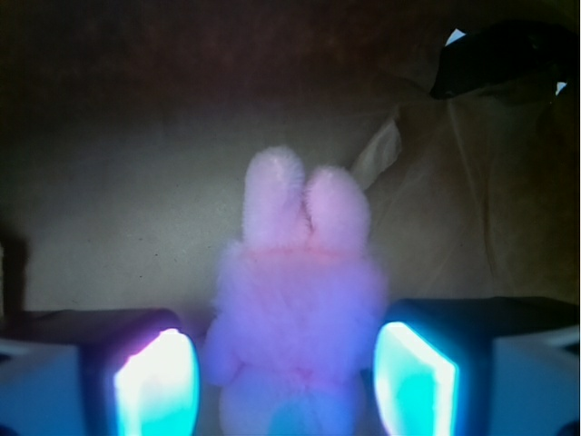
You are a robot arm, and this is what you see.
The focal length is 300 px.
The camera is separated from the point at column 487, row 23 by 7.6cm.
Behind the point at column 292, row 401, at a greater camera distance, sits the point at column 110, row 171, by 2.2cm.
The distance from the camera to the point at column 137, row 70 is 8.1cm.
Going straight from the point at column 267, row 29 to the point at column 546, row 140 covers 8.7cm.
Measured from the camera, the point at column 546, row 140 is 8.1cm away.
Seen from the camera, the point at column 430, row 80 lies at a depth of 9.5cm.
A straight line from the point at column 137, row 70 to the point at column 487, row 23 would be 9.9cm long.
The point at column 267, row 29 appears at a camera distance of 8.0cm.
